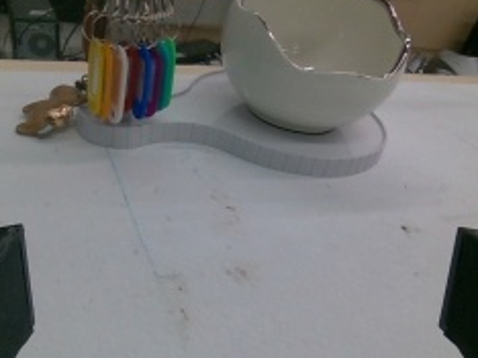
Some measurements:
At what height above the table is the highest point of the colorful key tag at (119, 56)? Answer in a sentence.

The top of the colorful key tag at (119, 56) is 6.7 cm above the table.

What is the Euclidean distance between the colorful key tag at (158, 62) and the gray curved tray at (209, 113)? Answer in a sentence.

The Euclidean distance from the colorful key tag at (158, 62) to the gray curved tray at (209, 113) measures 7.4 cm.

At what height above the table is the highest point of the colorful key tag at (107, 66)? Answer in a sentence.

Measured up from the table, the highest point of the colorful key tag at (107, 66) is at 6.7 cm.

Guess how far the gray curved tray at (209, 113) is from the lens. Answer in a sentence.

The distance from the camera to the gray curved tray at (209, 113) is 33.7 cm.

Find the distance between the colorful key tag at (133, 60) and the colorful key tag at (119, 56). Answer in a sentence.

Measured point to point, the colorful key tag at (133, 60) and the colorful key tag at (119, 56) are 0.9 cm apart.

